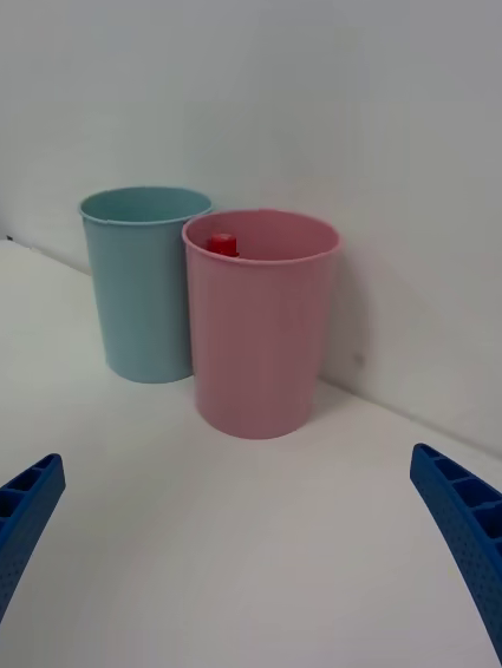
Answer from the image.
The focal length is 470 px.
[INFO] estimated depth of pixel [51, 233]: 92.5cm
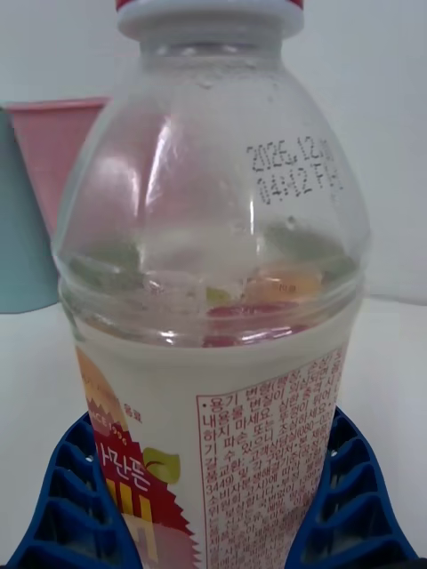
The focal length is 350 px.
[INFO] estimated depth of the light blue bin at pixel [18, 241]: 38.3cm
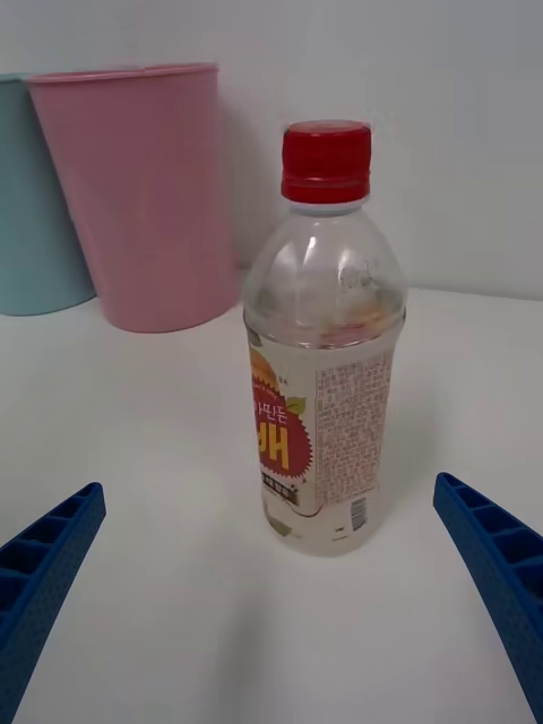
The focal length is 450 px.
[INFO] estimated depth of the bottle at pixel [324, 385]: 17.1cm
